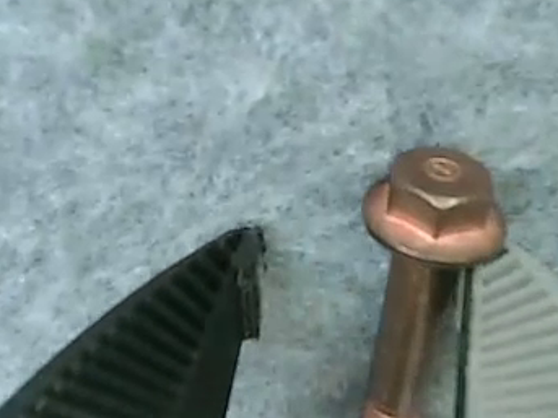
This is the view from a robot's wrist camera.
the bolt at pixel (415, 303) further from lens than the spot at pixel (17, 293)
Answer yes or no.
No.

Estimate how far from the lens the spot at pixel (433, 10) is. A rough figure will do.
Around 4 inches.

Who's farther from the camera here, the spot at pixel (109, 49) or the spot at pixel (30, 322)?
The spot at pixel (30, 322).

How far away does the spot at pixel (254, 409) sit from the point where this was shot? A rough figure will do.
Around 6 inches.

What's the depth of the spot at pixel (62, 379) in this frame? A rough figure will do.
Around 4 inches.

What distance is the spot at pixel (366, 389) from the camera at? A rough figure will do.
Around 6 inches.

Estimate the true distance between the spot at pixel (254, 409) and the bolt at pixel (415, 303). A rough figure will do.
Around 2 inches.

